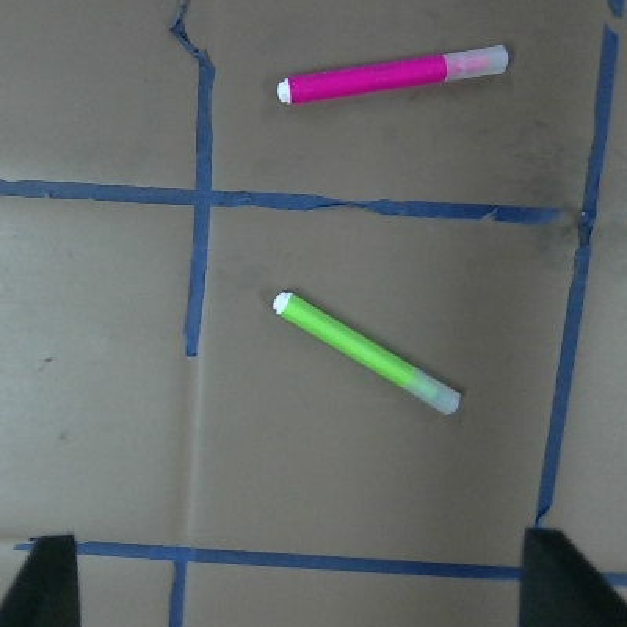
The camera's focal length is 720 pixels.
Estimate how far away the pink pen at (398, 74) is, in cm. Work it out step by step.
True span ≈ 13.6 cm
Endpoints: (277, 92), (508, 58)
Span in pixels = sqrt((508 - 277)^2 + (92 - 58)^2) = 233 px
Depth = focal length * true span / span in pixels = 720 * 13.6 / 233 = 42.0 cm
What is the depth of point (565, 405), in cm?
46.8
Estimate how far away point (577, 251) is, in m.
0.452
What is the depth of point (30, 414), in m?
0.474
